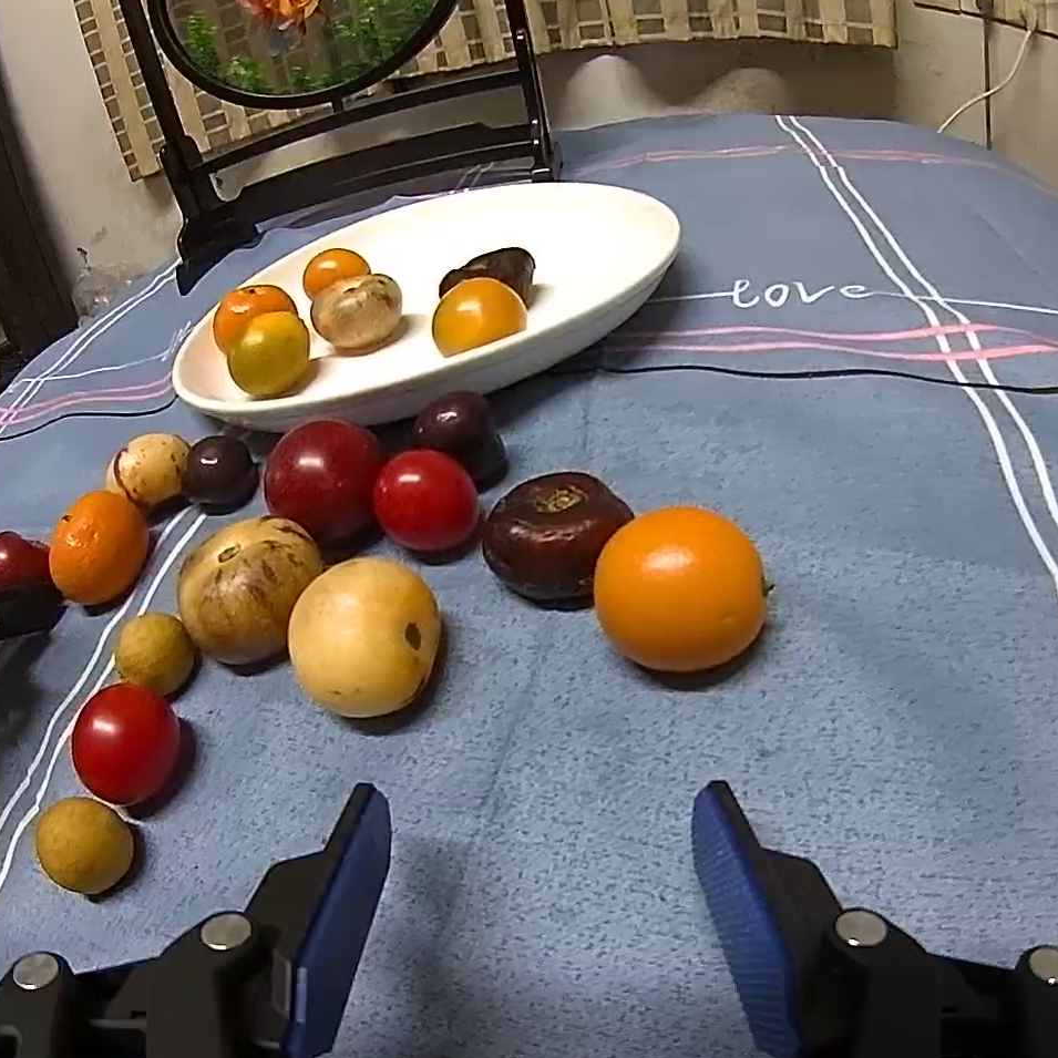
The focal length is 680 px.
Query: Suppose the round fruit seen at (x=366, y=629) is pushed on its left side, camera view. Does it slide toward the dark wrinkled fruit seen at (x=544, y=535)?
Result: yes
Query: If the round fruit seen at (x=366, y=629) were pushed a little toward the right edge of the frame, would it get farther from the centre?
Result: no
